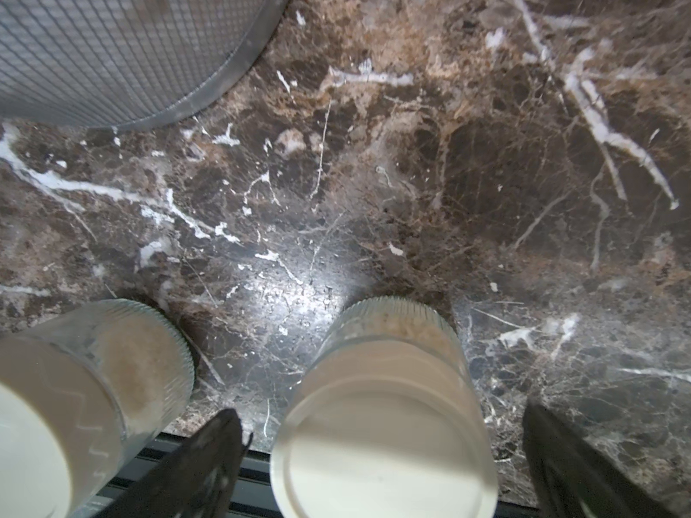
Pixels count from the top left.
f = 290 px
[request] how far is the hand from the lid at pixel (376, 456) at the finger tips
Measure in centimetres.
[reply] 1.1 cm
